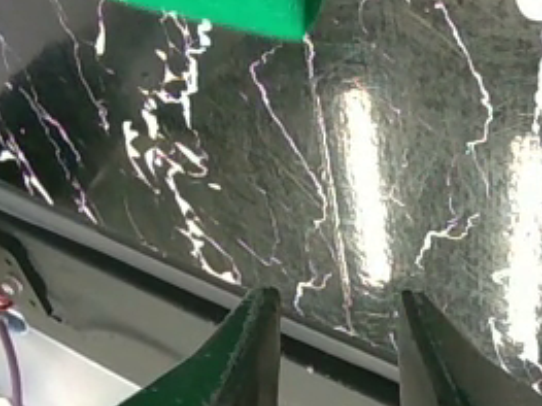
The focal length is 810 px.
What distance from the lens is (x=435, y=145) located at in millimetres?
242

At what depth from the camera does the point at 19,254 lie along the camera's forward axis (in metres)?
0.518

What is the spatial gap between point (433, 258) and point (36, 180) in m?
0.244

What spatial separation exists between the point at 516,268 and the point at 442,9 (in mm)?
93

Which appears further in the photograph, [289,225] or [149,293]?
[149,293]

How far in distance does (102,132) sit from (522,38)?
214 mm

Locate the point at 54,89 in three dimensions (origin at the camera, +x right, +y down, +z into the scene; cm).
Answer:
(-9.4, -5.0, 36.2)

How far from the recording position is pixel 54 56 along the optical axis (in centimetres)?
34.5

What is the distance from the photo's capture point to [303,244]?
0.323 meters

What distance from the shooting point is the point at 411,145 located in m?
0.249

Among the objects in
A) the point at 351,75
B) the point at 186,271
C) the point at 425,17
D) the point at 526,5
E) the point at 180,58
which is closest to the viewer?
the point at 526,5

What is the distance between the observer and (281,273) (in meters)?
0.349

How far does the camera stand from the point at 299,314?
1.196 feet

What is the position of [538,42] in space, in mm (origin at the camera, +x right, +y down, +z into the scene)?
(67, -40, 197)

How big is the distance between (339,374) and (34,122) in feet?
0.616

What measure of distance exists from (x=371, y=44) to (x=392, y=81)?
13mm

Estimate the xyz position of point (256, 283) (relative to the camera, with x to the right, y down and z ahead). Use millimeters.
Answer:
(-6, 36, 369)

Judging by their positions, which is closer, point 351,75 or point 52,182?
point 351,75

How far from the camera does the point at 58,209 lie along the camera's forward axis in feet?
1.478

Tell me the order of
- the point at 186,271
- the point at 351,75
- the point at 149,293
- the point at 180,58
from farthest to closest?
the point at 149,293
the point at 186,271
the point at 180,58
the point at 351,75

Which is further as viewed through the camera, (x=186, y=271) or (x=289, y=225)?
(x=186, y=271)

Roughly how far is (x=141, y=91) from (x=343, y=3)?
11.8cm

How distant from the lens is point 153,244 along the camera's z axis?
0.406 meters
